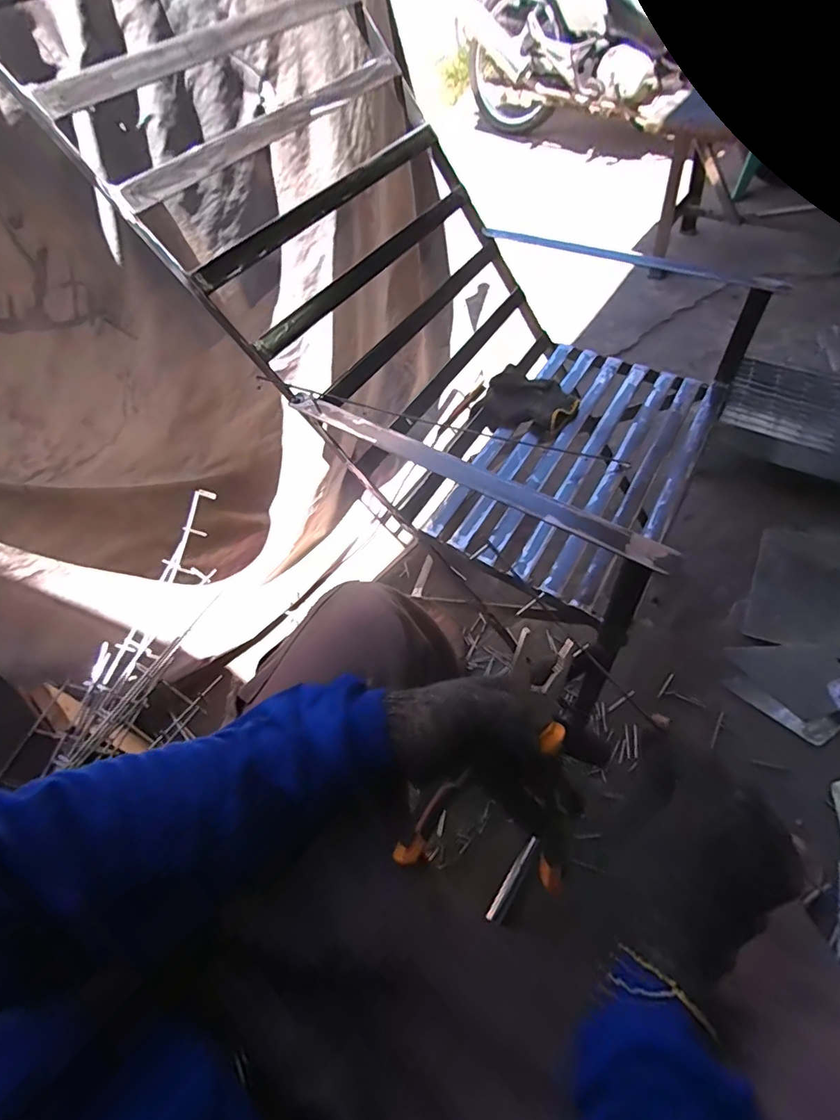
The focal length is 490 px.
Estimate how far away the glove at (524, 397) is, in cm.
70.9
